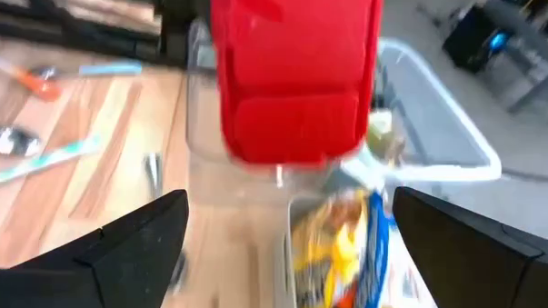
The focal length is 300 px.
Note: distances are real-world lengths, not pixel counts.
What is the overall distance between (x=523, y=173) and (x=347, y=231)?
265.6cm

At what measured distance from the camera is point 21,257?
0.275m

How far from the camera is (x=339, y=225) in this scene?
0.276 m

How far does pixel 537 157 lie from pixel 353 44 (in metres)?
3.110

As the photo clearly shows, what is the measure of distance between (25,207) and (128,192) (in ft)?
0.324

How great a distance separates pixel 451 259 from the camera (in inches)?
3.13

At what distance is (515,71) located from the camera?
3101mm

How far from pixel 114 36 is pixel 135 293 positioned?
0.522 m

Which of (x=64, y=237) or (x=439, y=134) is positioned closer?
(x=64, y=237)

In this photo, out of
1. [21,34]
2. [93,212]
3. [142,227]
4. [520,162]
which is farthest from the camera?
[520,162]

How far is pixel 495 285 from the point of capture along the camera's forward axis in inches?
2.61

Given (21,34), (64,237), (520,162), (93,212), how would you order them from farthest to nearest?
(520,162) > (21,34) > (93,212) > (64,237)

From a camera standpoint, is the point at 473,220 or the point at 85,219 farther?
the point at 85,219

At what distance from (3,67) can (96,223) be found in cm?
28.1

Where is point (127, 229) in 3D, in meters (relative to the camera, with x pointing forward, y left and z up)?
(0.072, 0.036, -0.019)

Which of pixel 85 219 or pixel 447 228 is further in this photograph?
pixel 85 219

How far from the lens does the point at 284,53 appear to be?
8.7cm

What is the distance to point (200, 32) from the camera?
47.3 centimetres

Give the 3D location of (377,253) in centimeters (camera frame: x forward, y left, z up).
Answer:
(25.7, -9.0, -8.6)

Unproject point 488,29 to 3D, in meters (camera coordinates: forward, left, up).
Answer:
(2.814, -2.040, 1.183)

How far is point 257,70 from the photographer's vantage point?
0.088m

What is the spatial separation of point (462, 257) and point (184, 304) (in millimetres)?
283

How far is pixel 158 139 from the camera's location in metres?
0.406
